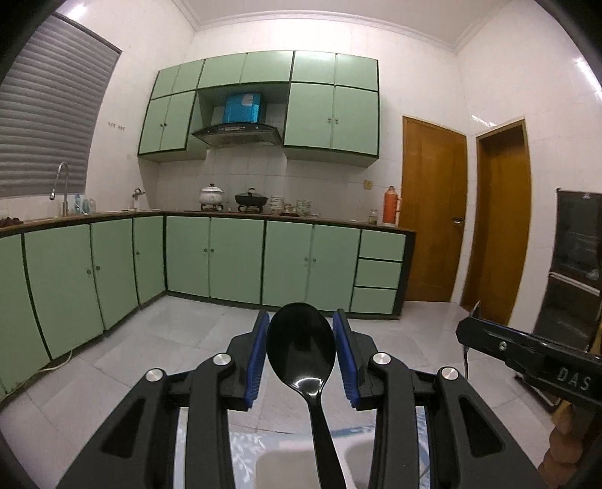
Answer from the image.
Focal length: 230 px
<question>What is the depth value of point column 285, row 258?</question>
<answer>The depth at point column 285, row 258 is 1.80m.</answer>
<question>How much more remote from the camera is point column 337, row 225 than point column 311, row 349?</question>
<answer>Relative to the camera, point column 337, row 225 is deeper than point column 311, row 349 by 1.62m.</answer>
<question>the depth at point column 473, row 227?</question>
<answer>The depth at point column 473, row 227 is 2.07m.</answer>
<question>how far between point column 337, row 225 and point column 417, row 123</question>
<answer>distance from point column 337, row 225 to point column 417, row 123 is roughly 1.62m</answer>
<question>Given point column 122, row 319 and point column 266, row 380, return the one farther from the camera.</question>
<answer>Out of point column 122, row 319 and point column 266, row 380, the one further from the camera is point column 122, row 319.</answer>
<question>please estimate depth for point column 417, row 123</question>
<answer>Seen from the camera, point column 417, row 123 lies at a depth of 2.01m.</answer>
